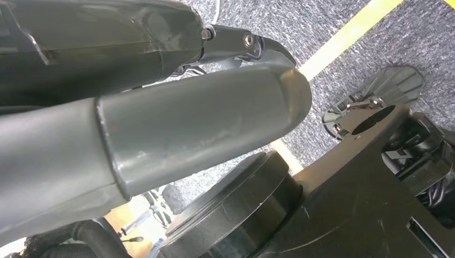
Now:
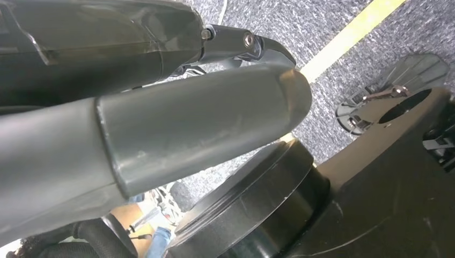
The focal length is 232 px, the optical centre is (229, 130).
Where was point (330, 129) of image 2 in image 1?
[317, 134]
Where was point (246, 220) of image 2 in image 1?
[226, 223]
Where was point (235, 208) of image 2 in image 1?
[218, 212]
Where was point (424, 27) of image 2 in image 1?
[402, 41]
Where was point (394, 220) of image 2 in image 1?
[352, 222]
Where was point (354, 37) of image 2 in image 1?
[339, 48]
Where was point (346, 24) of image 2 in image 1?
[331, 35]
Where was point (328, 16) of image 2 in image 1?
[315, 27]
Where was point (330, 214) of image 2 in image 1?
[299, 217]
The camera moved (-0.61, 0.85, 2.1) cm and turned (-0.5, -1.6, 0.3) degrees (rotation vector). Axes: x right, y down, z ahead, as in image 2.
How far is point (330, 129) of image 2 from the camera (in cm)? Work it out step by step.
In image 1: (317, 134)
Lens distortion: small
Corrected for the turn = (317, 134) rotated by (0.5, 1.6, -0.3) degrees = (324, 132)
Disparity in x = 324 - 330 = -6 px, too small to triangulate
Depth by eye ≈ 65.0 cm
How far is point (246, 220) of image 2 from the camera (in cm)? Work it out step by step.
In image 1: (226, 223)
Lens distortion: small
Corrected for the turn = (226, 223) rotated by (0.5, 1.6, -0.3) degrees = (233, 221)
Disparity in x = 233 - 246 = -13 px
Pixels from centre = 233 - 229 = 4 px
Depth = (focal length · move right - pixels from centre · move ahead) / disparity = (232 · (-0.61) - 4 · 2.1) / (-13) = (-141.52 - 8.4) / (-13) = -149.92 / (-13) = 11.5 cm
